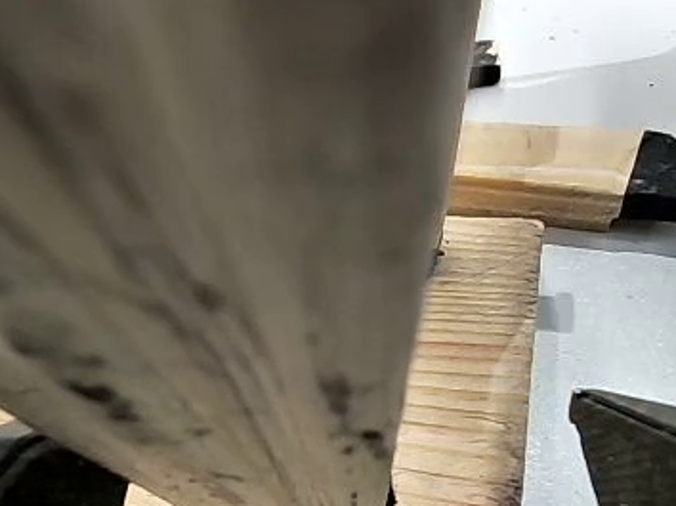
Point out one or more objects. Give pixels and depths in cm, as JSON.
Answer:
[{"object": "leg", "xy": [138, 161], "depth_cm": 3.7}]

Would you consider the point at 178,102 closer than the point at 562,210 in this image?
Yes

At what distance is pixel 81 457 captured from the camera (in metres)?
0.07

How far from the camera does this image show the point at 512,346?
15.2 centimetres

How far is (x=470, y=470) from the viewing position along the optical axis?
125 millimetres

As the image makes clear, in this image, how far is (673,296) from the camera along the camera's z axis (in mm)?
193

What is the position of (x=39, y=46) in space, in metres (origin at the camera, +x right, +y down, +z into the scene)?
(-0.016, -0.011, 0.033)

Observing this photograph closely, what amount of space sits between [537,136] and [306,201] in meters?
0.22

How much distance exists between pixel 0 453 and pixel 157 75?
53 millimetres

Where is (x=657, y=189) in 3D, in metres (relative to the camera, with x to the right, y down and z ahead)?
(0.111, -0.021, 0.208)

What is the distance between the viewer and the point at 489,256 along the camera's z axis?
0.18 m

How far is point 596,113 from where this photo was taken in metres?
0.28

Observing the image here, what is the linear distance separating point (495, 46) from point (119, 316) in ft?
1.06

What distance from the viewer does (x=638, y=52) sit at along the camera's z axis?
31.3 centimetres

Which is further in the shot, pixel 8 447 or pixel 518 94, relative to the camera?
pixel 518 94

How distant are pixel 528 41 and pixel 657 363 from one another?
0.718 ft

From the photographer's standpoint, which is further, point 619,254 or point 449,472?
point 619,254

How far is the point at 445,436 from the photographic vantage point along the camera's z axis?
13.3cm
